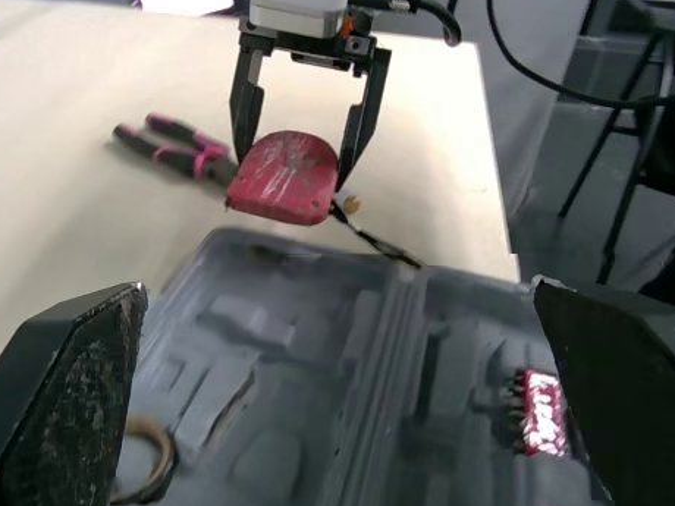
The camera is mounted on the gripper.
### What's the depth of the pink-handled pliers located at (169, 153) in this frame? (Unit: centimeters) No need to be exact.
The pink-handled pliers located at (169, 153) sits about 44 centimeters away.

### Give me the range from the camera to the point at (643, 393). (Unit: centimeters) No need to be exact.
Approximately 8 centimeters.

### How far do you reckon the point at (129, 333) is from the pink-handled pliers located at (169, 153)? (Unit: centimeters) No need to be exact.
Just about 37 centimeters.

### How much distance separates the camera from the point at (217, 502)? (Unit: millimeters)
About 226 millimeters from the camera.

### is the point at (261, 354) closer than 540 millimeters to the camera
yes

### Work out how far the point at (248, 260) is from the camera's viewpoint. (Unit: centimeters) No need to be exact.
Close to 34 centimeters.

